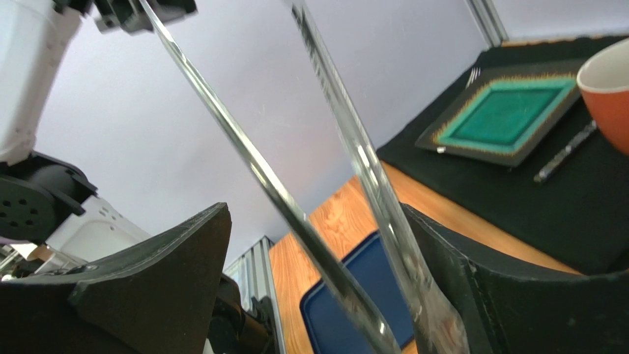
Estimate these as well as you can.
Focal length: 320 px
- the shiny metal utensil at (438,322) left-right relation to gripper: Right.
